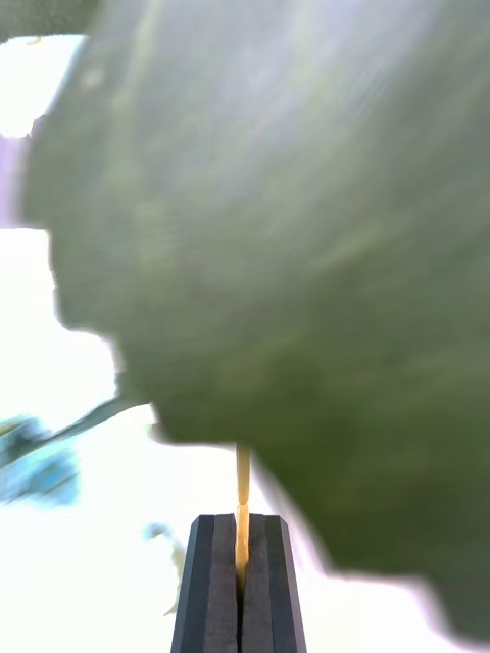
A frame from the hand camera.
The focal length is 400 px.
The depth of the surface at (30,543) is 10.6 inches.
A straight line from the surface at (346,636) to the surface at (44,622) would be 7.9 inches long.
The z-distance from the camera to the surface at (44,622) is 9.8 inches.
Looking through the camera, the surface at (346,636) is about 10.7 inches away.
The z-distance from the camera to the surface at (43,538) is 10.7 inches.
Straight-line distance, the surface at (89,558) to the surface at (43,538): 1.4 inches.
From the surface at (213,491) to the surface at (30,543) it is 5.1 inches.
The camera is separated from the surface at (213,491) by 11.9 inches.
